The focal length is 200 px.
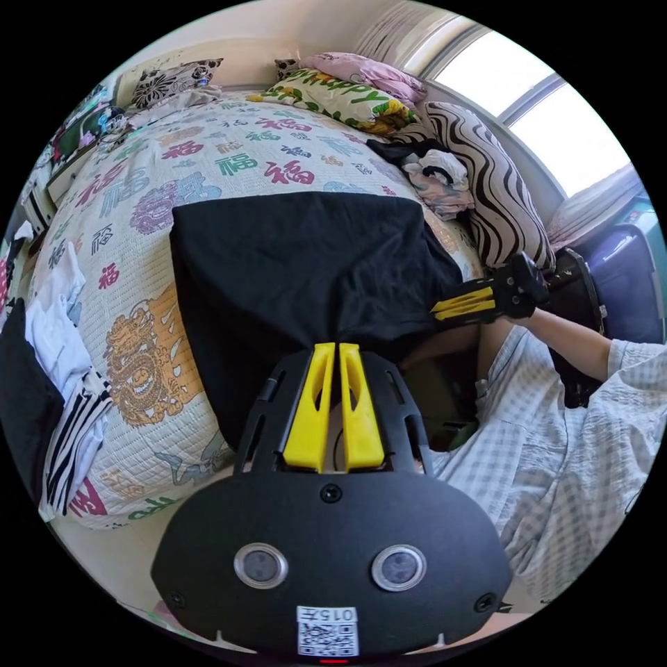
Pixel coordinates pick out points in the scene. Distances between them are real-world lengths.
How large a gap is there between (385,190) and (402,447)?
725 millimetres

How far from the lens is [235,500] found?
0.137 feet

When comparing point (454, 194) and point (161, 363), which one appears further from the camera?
point (454, 194)

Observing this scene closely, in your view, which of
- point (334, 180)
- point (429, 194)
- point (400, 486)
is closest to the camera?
point (400, 486)

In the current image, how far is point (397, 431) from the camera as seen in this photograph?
0.226 ft

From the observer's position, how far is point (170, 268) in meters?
0.246

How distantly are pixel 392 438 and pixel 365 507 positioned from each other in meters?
0.030

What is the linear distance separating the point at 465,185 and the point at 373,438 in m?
0.986

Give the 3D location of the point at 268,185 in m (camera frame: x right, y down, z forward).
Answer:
(-0.165, -0.370, 0.361)

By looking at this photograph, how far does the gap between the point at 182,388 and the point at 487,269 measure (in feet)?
3.196

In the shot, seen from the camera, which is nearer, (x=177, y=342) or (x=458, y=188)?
(x=177, y=342)

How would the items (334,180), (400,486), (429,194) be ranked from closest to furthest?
(400,486), (334,180), (429,194)

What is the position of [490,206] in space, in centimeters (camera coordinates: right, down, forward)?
(59.9, -52.4, 51.0)

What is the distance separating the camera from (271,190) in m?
0.359

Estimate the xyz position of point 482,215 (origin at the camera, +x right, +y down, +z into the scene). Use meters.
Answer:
(0.585, -0.508, 0.560)

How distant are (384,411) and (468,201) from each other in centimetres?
93.6

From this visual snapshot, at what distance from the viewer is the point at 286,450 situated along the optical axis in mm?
64

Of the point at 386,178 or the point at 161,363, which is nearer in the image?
the point at 161,363

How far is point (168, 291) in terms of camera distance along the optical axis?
23.7 cm

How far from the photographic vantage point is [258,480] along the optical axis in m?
0.048

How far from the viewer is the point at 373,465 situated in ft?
0.200

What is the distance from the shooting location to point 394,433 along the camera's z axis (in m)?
0.068

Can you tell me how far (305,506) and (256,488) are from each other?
0.62 inches
